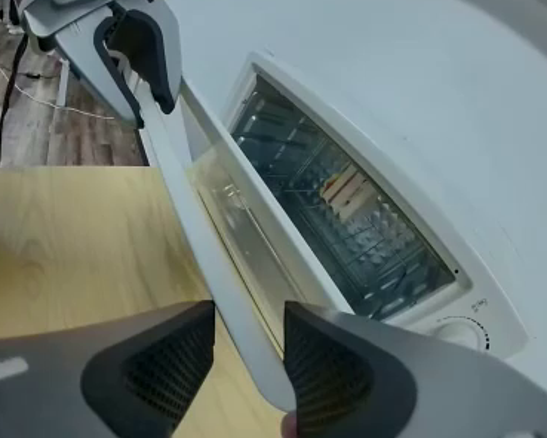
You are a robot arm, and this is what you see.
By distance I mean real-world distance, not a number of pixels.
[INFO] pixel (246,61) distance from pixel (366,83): 285 mm
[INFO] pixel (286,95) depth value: 239 mm
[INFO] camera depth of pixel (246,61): 262 mm
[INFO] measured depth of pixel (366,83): 409 mm
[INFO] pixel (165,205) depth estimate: 354 mm
